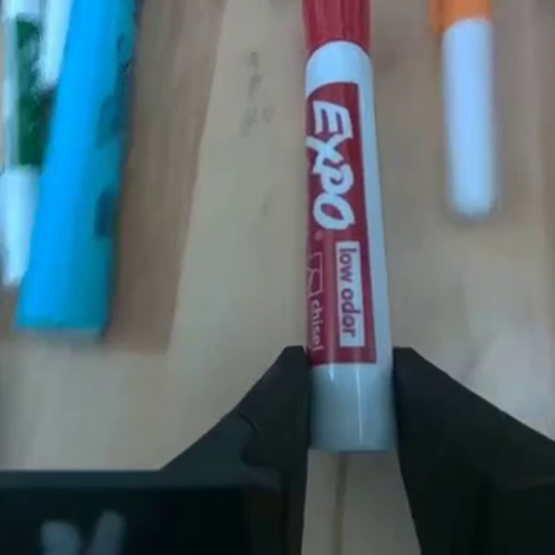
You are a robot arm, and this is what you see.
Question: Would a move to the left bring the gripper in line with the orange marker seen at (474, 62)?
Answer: no

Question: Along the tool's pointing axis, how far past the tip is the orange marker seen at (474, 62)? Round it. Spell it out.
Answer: four centimetres

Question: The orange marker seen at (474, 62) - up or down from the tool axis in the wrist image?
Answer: up

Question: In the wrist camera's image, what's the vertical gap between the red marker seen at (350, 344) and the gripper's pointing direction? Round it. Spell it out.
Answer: up one centimetre

